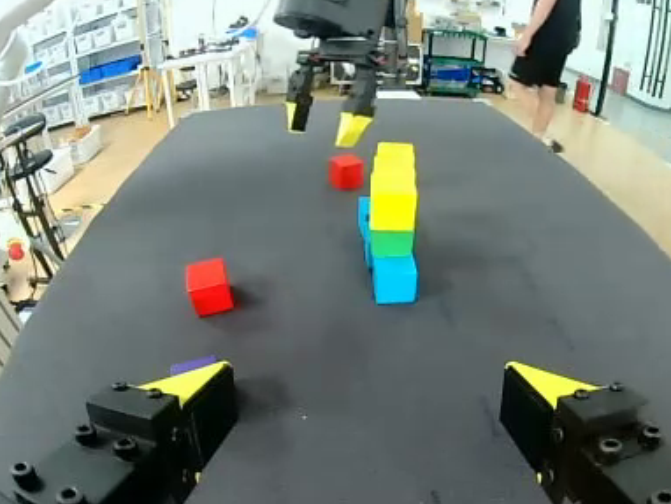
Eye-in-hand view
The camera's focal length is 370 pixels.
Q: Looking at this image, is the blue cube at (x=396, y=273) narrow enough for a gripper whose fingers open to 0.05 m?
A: yes
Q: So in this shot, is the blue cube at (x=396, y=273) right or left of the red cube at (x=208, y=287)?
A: right
